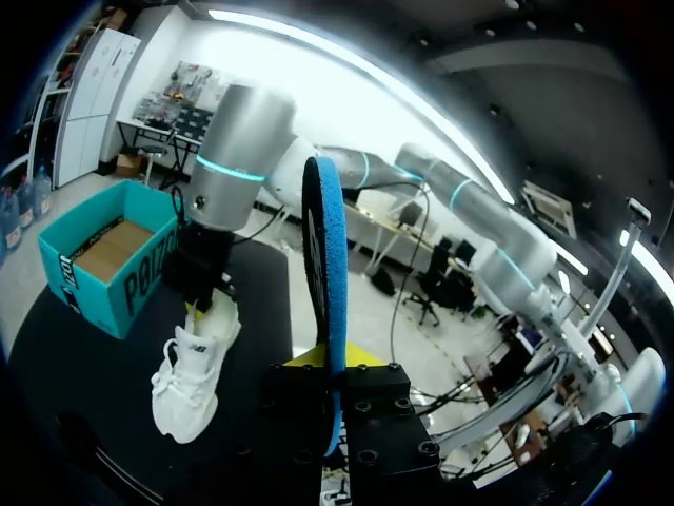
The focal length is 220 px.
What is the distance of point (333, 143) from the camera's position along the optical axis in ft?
8.813

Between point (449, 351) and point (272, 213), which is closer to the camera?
point (449, 351)

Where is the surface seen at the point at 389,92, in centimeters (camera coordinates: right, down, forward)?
(71.2, -230.5, 238.7)

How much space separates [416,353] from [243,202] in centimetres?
239.5

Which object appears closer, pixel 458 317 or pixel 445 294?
pixel 445 294

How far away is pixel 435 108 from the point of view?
2245 millimetres

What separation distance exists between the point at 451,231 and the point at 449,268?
28.61 inches

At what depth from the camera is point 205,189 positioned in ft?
0.707

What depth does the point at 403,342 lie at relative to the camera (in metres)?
2.220

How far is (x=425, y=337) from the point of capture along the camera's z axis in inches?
99.48

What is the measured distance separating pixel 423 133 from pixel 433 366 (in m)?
3.139

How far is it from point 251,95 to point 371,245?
11.911ft

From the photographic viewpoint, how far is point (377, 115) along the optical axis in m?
2.553

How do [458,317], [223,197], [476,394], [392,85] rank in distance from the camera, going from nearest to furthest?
1. [223,197]
2. [476,394]
3. [392,85]
4. [458,317]

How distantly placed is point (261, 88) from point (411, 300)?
325.8 cm

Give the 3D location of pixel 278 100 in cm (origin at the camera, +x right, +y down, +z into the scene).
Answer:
(-6.6, -17.6, 19.5)

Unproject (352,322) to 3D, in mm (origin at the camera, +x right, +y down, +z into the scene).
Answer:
(141, 610, 2090)

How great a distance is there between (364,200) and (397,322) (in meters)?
1.777

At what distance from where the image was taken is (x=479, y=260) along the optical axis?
428.8cm

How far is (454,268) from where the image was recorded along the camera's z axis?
356.2 centimetres

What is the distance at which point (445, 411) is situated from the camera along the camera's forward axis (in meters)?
1.587

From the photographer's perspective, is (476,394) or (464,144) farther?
(464,144)

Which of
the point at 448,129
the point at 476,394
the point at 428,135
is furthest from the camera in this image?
the point at 428,135
